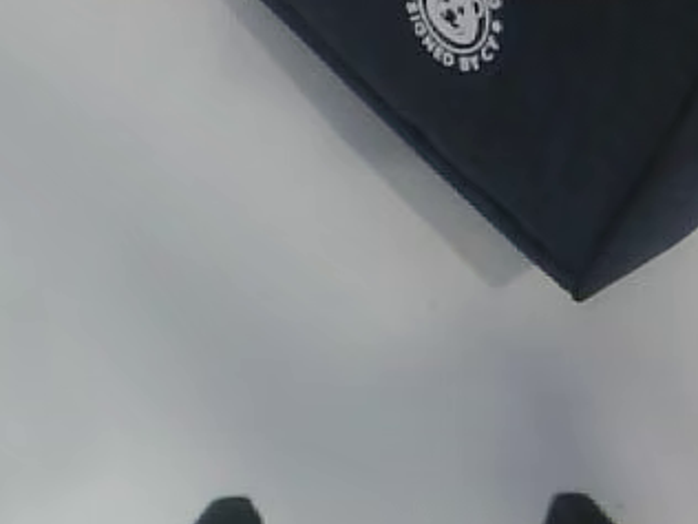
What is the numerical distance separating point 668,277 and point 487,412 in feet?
0.237

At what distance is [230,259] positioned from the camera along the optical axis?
1.097ft

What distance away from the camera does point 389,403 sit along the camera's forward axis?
0.317m

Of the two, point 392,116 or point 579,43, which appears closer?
point 579,43

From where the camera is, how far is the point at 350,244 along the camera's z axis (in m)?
0.337

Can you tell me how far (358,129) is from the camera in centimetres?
35.3

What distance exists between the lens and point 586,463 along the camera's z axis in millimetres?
311

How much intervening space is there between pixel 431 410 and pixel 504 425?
0.022 meters

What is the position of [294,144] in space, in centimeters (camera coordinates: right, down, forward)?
(-1.7, -3.8, 35.0)

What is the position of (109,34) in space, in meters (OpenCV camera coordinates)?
(-0.079, -0.075, 0.366)

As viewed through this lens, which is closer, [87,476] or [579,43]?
[579,43]

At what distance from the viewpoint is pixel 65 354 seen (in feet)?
1.060

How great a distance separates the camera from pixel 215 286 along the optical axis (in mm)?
331

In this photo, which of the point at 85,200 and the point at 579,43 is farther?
the point at 85,200

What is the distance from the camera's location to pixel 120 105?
356mm

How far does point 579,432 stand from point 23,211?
0.598 ft

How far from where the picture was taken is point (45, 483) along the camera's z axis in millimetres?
308

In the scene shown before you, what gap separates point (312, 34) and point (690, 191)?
0.129m

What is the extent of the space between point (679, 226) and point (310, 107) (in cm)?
13.7

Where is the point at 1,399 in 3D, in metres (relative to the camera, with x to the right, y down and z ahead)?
(-0.101, 0.040, 0.318)
